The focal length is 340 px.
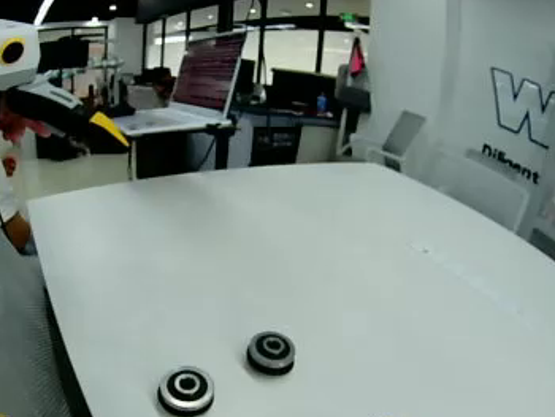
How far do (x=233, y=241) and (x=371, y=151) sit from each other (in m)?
2.29

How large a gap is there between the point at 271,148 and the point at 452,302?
204.2 centimetres

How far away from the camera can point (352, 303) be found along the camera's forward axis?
395 millimetres

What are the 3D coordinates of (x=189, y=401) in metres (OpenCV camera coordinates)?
(-0.060, 0.142, 0.212)

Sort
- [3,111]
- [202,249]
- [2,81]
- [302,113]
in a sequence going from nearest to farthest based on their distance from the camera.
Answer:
[2,81], [3,111], [202,249], [302,113]

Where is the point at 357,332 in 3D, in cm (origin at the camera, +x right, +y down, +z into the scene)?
(9.3, 13.1, 34.8)

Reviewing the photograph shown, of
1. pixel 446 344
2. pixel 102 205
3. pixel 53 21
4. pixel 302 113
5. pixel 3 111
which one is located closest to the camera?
pixel 3 111

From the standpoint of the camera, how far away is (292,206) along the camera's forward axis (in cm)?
65.9

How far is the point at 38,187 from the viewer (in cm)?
218.6

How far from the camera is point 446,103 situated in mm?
2245

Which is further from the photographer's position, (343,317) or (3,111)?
(343,317)

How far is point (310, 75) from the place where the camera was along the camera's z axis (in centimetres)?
311.2

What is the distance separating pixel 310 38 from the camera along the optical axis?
145.96 inches

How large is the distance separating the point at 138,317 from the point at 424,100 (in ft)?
8.51

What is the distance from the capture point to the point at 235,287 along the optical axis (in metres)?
0.38

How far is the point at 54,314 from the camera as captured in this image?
0.27 metres

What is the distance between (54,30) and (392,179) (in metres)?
5.46

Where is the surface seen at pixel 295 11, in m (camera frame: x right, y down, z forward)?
(0.372, -2.456, 3.719)

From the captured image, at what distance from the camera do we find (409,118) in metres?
2.37

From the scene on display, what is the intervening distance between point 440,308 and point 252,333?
0.28 metres

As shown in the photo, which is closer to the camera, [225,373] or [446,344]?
[225,373]

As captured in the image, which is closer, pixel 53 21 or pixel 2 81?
pixel 2 81

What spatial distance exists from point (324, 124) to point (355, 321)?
237.1 cm
